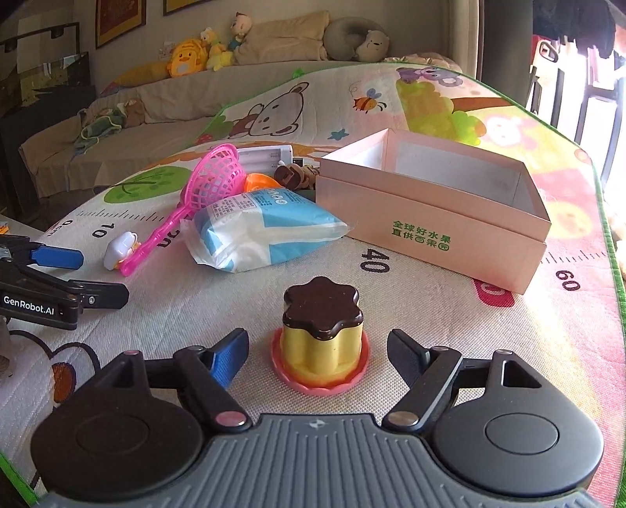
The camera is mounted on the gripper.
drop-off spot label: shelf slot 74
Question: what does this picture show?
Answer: it shows a robot gripper above a printed mat with a toy pudding, a packet, a pink scoop and an open box, in what looks like a living room.

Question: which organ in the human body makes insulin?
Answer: the pancreas

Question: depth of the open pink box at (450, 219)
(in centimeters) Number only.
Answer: 20.2

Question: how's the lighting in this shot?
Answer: bright, washed out on the right

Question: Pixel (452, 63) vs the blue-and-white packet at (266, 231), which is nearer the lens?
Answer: blue-and-white packet at (266, 231)

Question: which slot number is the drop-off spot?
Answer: slot 74

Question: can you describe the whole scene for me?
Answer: a black gripper reaches over a colourful mat printed with cartoon animals and numbers, with a toy pudding between its fingers. behind that are a blue and white packet, a pink slotted scoop and an open pink box. a sofa with cushions and soft toys is in the background, and part of another gripper pokes in on the left.

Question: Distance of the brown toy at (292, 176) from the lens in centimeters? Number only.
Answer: 29.2

